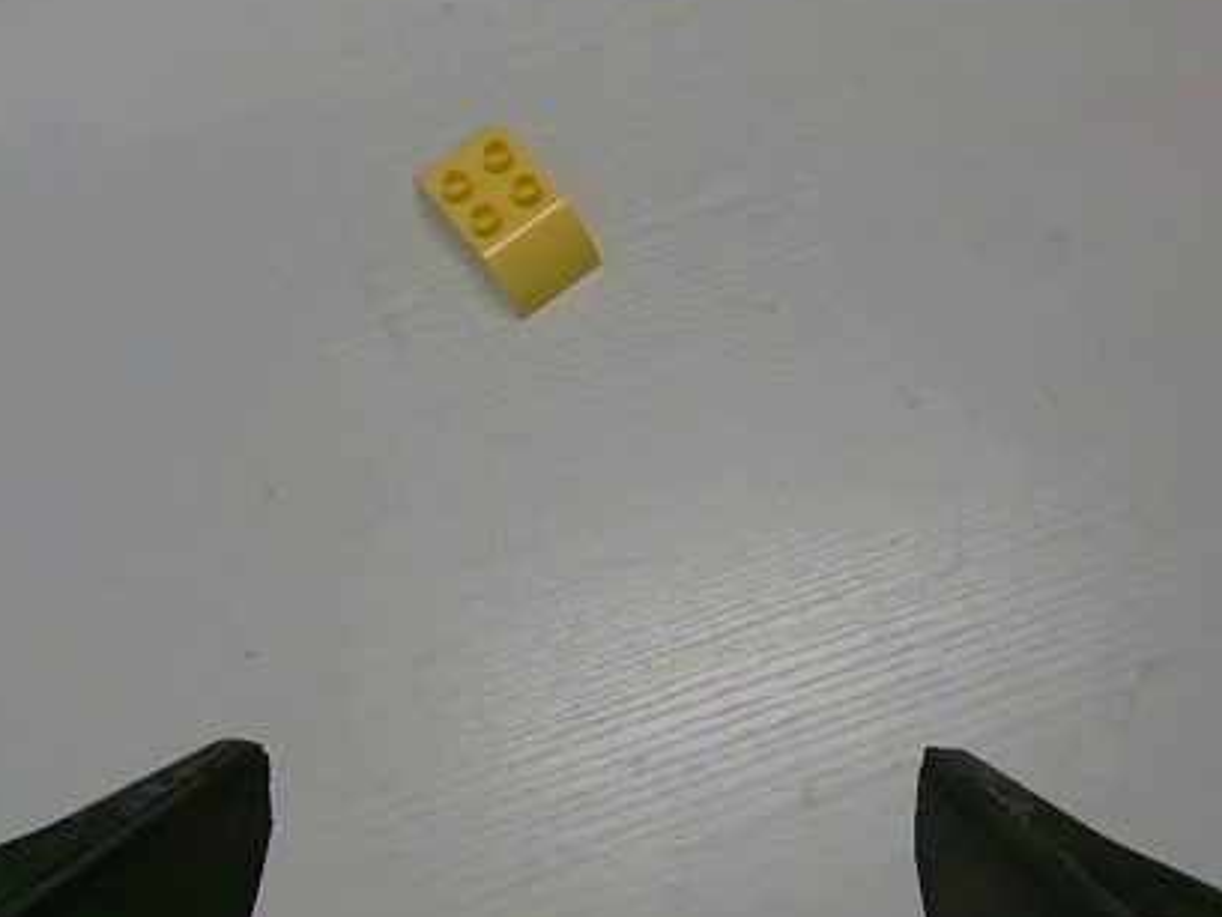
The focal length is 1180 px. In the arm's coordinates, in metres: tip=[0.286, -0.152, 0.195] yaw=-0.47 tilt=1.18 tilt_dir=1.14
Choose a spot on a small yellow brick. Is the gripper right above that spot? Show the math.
Small yellow brick: pixel (509, 219)
Going straight down, the gripper lands at: (675, 886)
Gap right in the image ≈ -0.049 m
Gap up in the image ≈ 0.200 m
Image right, in the arm's axes = (cos(yaw), sin(yaw)) = (cos(-0.47), sin(-0.47)) = (0.892, -0.453)
Image up, in the arm's axes = (-sin(yaw), cos(yaw)) = (0.453, 0.892)
Move = gap right × image right + gap up × image up = -0.049 × (0.892, -0.453) + 0.200 × (0.453, 0.892) = (0.047, 0.201) m
Goal = tip + move = (0.286, -0.152) + (0.047, 0.201) = (0.333, 0.049) m
Distance to move = √(0.047² + 0.201²) = 0.206 m
Lined up (within 0.02 m)? 0.206 ≥ 0.02, so no
